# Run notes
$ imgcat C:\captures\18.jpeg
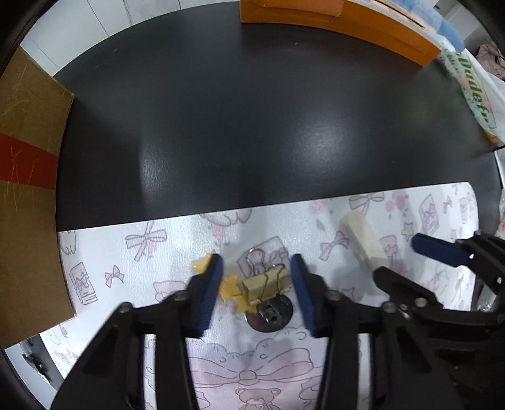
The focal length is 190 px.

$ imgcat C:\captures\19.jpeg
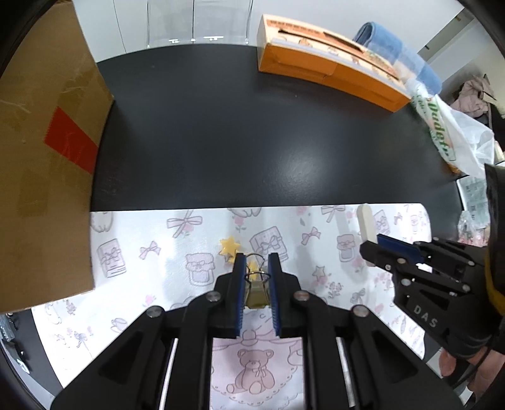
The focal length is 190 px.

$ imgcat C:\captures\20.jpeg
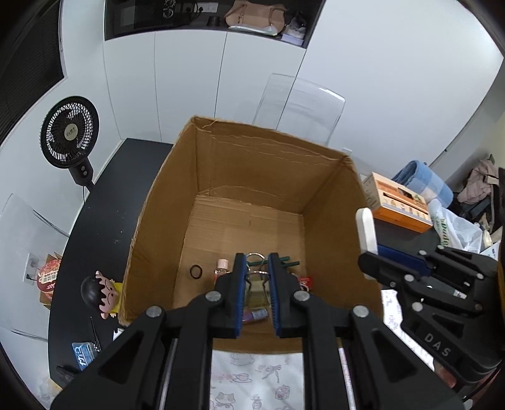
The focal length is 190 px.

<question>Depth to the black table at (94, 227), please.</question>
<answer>about 34.7 cm</answer>
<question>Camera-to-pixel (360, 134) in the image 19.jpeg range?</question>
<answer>about 29.0 cm</answer>
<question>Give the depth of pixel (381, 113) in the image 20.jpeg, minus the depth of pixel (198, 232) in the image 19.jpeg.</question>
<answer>78.4 cm</answer>
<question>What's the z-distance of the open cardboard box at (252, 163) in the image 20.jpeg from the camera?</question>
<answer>about 35.9 cm</answer>
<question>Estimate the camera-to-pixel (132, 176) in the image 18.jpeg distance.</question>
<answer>about 14.1 cm</answer>
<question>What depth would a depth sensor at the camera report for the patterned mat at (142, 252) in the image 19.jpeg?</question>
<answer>about 19.1 cm</answer>
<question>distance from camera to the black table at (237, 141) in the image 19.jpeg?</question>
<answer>about 23.9 cm</answer>
